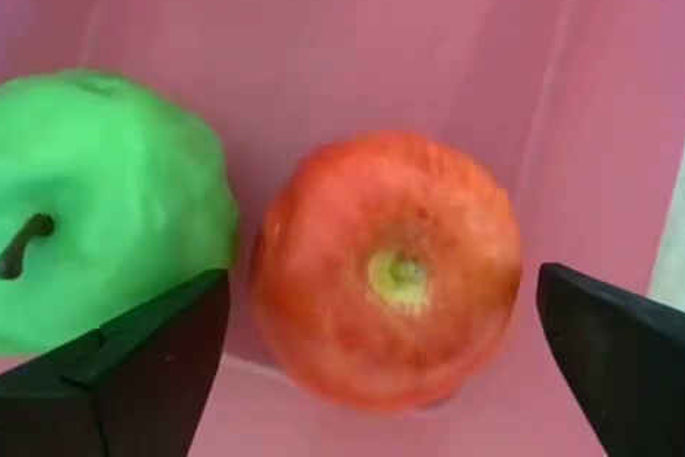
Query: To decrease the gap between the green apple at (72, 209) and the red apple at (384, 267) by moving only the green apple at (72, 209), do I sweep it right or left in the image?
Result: right
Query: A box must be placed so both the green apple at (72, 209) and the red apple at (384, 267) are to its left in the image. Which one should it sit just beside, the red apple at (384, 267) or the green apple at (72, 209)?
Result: the red apple
